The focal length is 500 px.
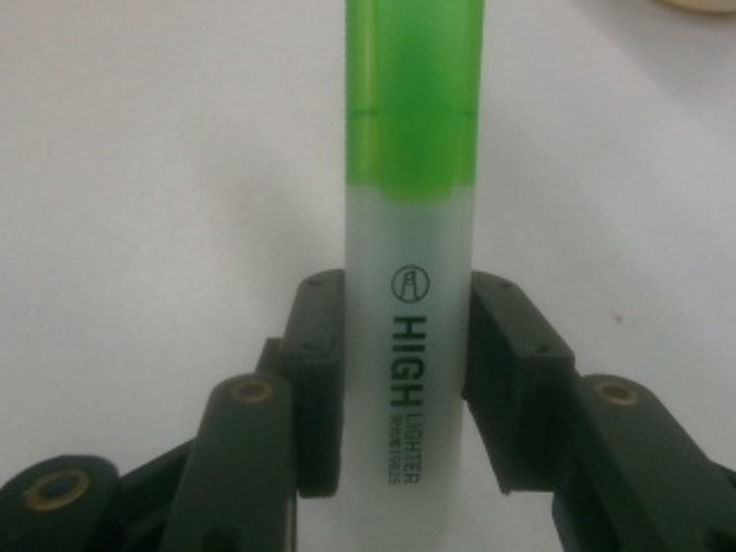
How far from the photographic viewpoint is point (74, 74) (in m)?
0.177

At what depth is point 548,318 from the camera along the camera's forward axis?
0.162m

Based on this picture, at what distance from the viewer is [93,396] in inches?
5.62

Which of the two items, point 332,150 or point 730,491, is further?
point 332,150

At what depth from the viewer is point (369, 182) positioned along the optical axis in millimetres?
82

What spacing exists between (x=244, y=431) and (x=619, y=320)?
5.60 inches

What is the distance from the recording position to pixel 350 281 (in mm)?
88

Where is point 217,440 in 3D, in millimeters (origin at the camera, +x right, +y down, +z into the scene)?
(-18, 20, 60)

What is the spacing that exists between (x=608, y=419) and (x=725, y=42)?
217 millimetres

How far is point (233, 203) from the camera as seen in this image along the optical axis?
165mm

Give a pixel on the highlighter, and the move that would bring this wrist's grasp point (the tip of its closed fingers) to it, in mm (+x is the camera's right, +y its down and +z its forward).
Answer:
(410, 231), offset (0, -14, -29)

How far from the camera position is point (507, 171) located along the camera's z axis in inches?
7.01

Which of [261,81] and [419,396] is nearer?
[419,396]

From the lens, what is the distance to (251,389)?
0.070m

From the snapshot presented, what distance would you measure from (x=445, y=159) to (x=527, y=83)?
0.131m

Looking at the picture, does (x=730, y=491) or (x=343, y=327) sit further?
(x=343, y=327)

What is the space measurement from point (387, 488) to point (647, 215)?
14.2 cm

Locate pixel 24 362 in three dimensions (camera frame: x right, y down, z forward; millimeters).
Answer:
(-101, 25, 144)
